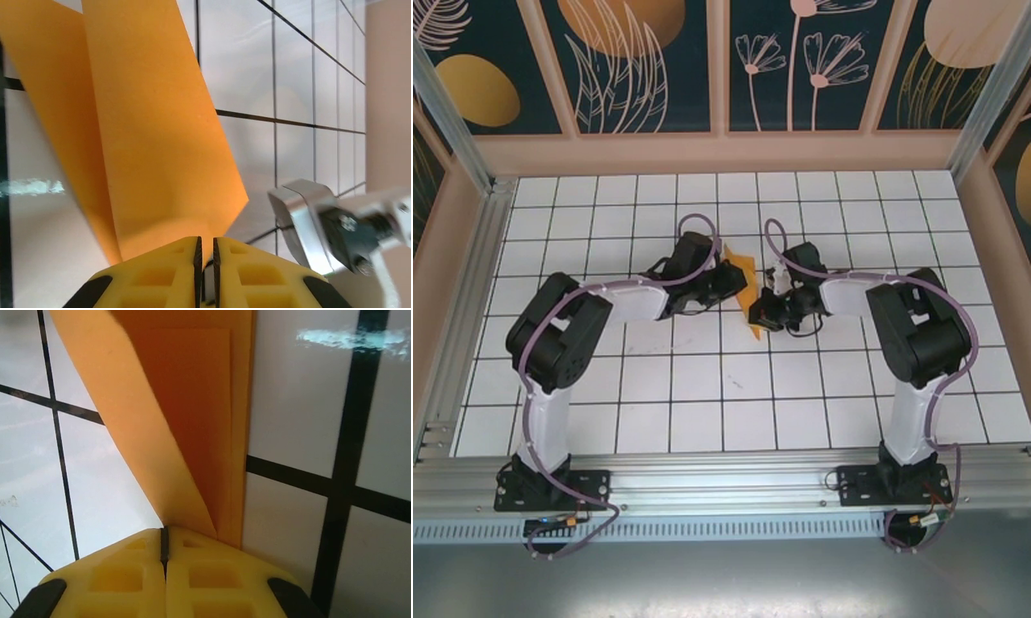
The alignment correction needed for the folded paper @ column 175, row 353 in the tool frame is 0.2 centimetres right and 5.6 centimetres up.
